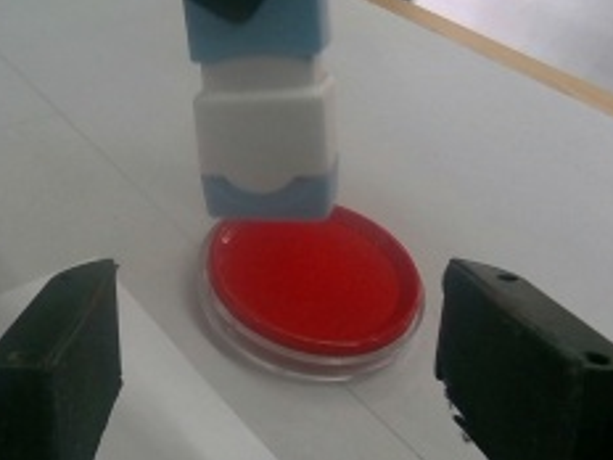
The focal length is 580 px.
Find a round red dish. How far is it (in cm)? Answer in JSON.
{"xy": [318, 289], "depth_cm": 19.5}
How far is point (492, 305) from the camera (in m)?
0.083
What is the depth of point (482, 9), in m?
1.564
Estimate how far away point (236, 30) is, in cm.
7.6
